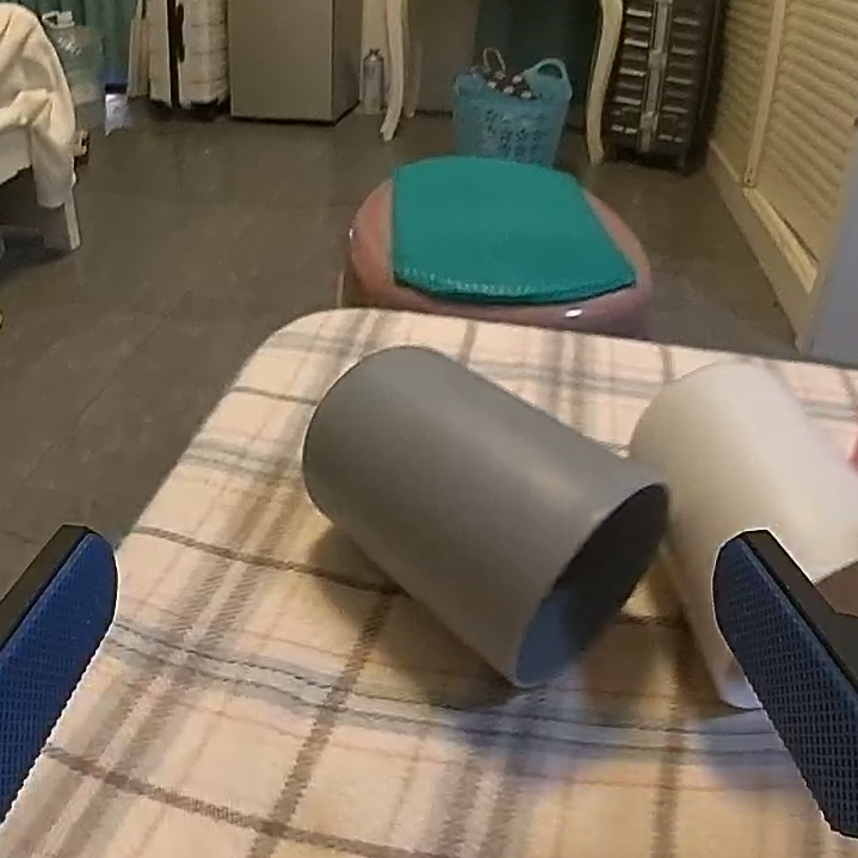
Operator: Compared with the grey cup at (487, 512), which side edge of the frame is the white cup at (775, 501) closer to, left or right?
Options: right | left
Robot: right
Operator: When shrinking the frame from the right edge only, which survives the crop longest, the grey cup at (487, 512) or the white cup at (775, 501)?
Options: the grey cup | the white cup
Robot: the grey cup
